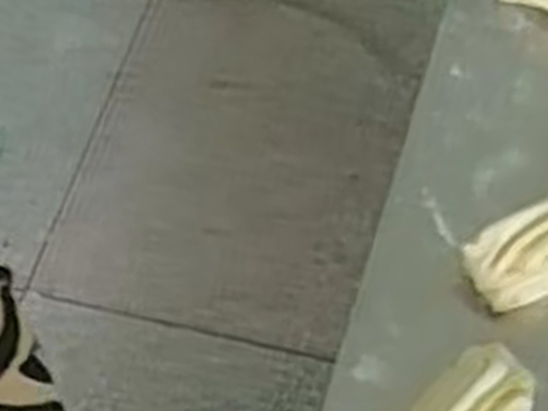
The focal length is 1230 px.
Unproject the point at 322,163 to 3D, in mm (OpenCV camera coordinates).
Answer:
(67, -58, 1723)

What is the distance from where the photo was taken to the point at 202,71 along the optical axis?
6.005 feet

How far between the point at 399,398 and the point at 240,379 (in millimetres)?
879

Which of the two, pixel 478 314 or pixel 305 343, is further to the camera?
pixel 305 343

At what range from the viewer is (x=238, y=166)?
5.676ft

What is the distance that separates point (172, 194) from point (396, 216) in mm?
983

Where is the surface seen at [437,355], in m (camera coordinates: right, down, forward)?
(0.090, 0.082, 0.676)

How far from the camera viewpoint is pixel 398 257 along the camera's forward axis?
2.371 feet

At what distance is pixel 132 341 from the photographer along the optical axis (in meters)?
1.556

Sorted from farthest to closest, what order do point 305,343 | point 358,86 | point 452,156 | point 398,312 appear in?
point 358,86
point 305,343
point 452,156
point 398,312

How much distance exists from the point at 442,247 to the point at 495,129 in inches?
3.84

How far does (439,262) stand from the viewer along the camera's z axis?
0.727 meters

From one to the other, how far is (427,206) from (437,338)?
0.307ft

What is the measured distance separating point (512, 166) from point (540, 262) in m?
0.105

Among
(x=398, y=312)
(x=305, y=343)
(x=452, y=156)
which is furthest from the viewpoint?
(x=305, y=343)

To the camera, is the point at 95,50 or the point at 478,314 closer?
the point at 478,314

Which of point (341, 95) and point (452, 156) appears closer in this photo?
point (452, 156)

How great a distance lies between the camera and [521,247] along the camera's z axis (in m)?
0.680

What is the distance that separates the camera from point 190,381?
1.526 metres

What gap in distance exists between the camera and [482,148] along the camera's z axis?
0.780 m

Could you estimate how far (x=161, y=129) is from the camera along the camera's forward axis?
5.816ft

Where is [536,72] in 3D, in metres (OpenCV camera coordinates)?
(0.169, -0.085, 0.808)

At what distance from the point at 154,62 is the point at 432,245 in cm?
118.5
